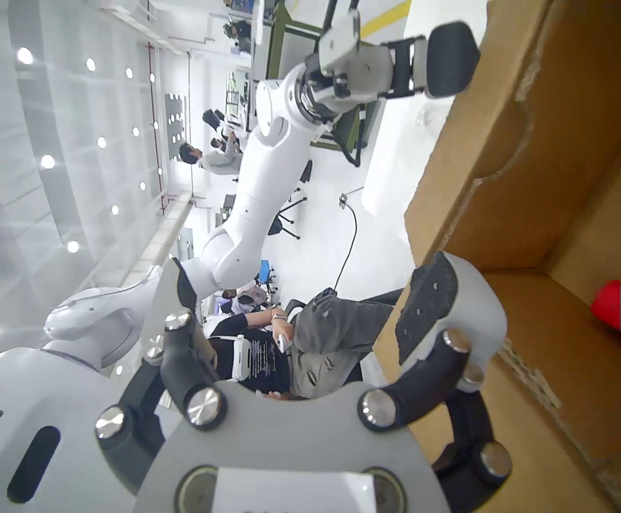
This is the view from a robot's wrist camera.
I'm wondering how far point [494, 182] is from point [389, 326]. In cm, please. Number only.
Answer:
16
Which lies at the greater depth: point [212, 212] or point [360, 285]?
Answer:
point [212, 212]
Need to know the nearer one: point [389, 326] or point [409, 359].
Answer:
point [409, 359]
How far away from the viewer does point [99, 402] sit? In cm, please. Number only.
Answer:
26
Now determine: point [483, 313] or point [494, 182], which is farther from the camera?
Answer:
point [494, 182]
